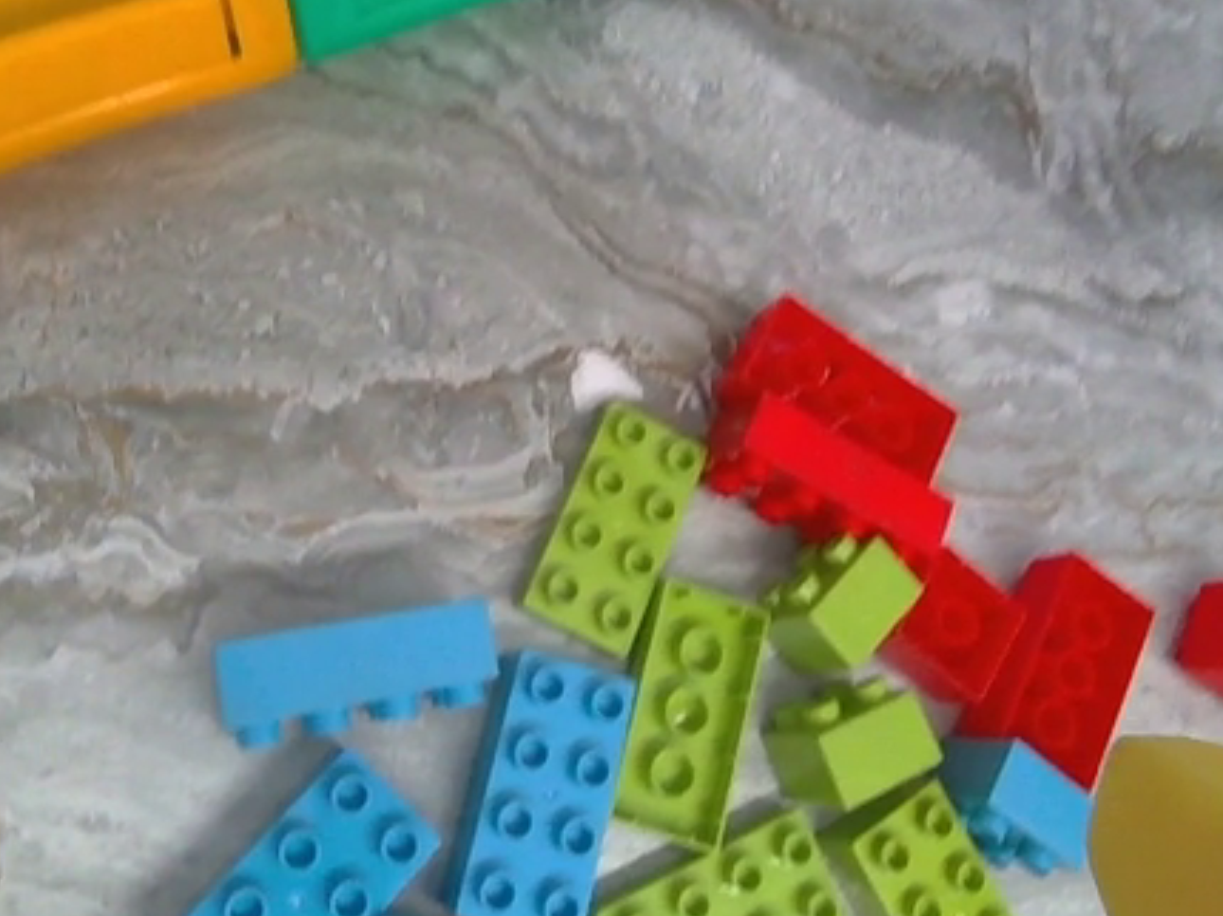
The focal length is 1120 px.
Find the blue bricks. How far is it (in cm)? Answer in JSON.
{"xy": [536, 795], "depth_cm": 26.8}
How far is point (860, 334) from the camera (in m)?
0.354
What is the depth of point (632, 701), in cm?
28.4
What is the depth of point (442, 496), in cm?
30.2
